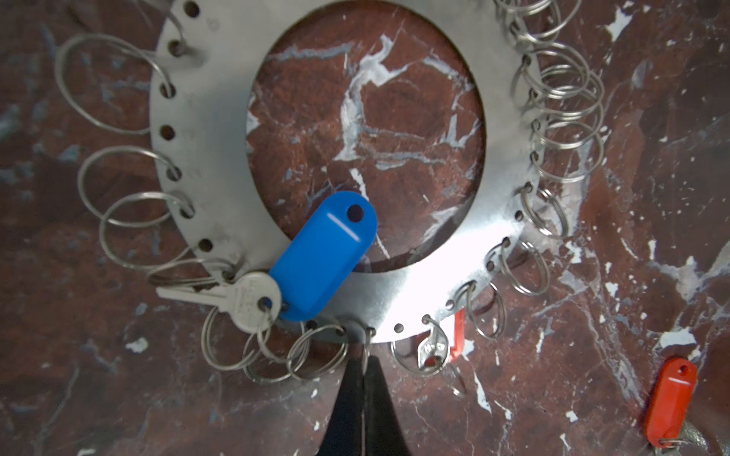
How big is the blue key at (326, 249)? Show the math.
Real size ≈ 4.3 cm
Edge pixels: (286, 303), (365, 198)
Size in the image = sqrt((365 - 286)^2 + (303 - 198)^2) = 131 px
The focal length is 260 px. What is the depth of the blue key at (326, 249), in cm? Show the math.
Distance = focal length * real size / size in the image = 260 * 4.3 / 131 = 8.5 cm
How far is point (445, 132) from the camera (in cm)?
9.9
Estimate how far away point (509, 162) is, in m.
0.10
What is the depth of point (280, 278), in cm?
8.8
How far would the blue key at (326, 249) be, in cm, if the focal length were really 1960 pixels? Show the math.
Distance = focal length * real size / size in the image = 1960 * 4.3 / 131 = 64.3 cm
